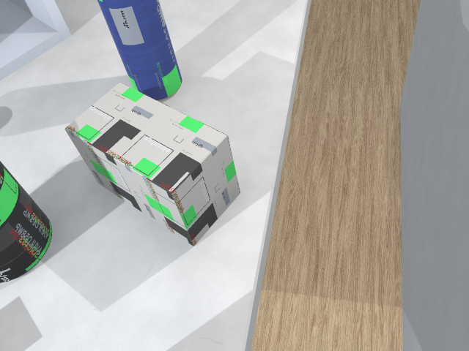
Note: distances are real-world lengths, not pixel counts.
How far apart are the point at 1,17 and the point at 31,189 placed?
306 millimetres

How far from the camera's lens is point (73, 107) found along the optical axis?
1.688 feet

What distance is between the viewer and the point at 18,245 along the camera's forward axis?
14.52 inches

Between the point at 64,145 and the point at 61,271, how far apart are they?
0.476ft

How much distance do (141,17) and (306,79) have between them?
1.455 metres

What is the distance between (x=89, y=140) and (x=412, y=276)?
0.958 metres

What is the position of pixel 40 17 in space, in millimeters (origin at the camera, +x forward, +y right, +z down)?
(598, -246, -201)

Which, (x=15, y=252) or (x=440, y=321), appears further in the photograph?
(x=440, y=321)

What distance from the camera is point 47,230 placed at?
40.1cm

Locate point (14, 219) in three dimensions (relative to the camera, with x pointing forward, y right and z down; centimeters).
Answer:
(35.7, -16.7, 3.4)

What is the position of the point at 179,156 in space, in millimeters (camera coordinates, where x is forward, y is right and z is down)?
(346, -40, -14)

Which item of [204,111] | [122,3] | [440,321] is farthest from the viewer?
[440,321]

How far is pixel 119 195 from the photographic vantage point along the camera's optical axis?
0.424 m

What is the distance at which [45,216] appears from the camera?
0.411 metres

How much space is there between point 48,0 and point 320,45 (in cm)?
151.5

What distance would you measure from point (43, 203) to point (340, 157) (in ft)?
4.080

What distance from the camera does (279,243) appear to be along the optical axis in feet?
4.585

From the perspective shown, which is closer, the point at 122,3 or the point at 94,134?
the point at 94,134

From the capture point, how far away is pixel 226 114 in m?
0.475

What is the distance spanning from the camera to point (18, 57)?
0.564 meters

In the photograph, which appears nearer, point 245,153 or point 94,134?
point 94,134

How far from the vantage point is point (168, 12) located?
60.0 cm

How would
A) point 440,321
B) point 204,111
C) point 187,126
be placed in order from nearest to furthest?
point 187,126
point 204,111
point 440,321
